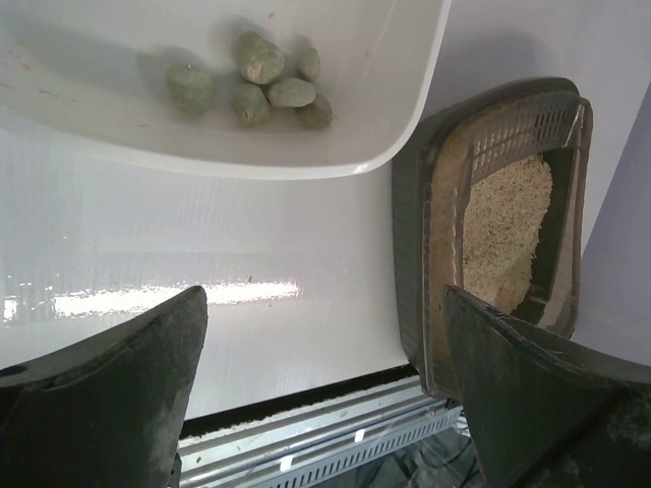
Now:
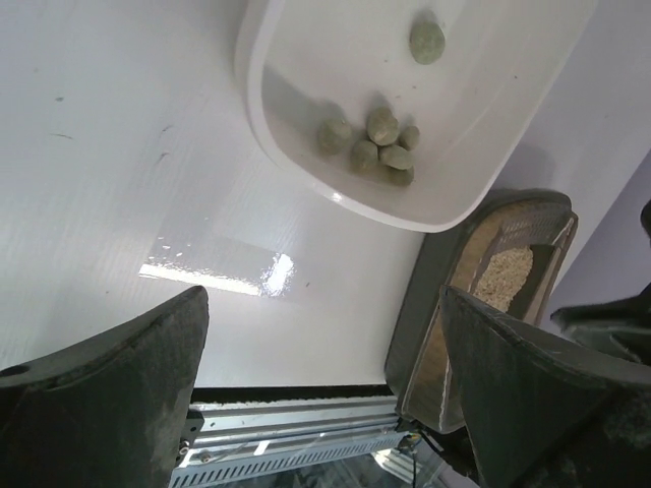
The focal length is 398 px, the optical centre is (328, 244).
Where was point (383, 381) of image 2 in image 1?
[406, 360]
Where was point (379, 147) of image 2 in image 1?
[264, 87]
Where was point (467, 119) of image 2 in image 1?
[380, 16]
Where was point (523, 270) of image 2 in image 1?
[542, 189]
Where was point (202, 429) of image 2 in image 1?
[185, 469]
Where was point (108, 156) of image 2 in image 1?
out of view
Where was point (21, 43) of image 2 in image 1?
out of view
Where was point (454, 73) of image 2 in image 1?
out of view
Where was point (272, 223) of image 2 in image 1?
[161, 220]
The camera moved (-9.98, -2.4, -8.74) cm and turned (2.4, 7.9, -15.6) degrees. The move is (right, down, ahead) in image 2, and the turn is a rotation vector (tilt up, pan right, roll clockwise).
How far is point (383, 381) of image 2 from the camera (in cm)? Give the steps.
In image 1: (406, 360)
Lens distortion: small
Corrected for the turn = (406, 360) rotated by (-2.4, -7.9, 15.6) degrees = (315, 386)
Shift in x = 315 - 383 = -68 px
Pixels from centre = 315 - 328 = -13 px
Depth = (focal length × move right - pixels from centre × move ahead) / shift = (398 × (-9.98) - (-13) × (-8.74)) / (-68) = (-3972.04 - 113.62) / (-68) = -4085.66 / (-68) = 60.1 cm
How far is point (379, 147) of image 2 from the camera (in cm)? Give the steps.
In image 1: (264, 87)
Lens distortion: small
Corrected for the turn = (264, 87) rotated by (-2.4, -7.9, 15.6) degrees = (252, 83)
Shift in x = 252 - 379 = -127 px
Pixels from centre = 252 - 328 = -76 px
Depth = (focal length × move right - pixels from centre × move ahead) / shift = (398 × (-9.98) - (-76) × (-8.74)) / (-127) = (-3972.04 - 664.24) / (-127) = -4636.28 / (-127) = 36.5 cm
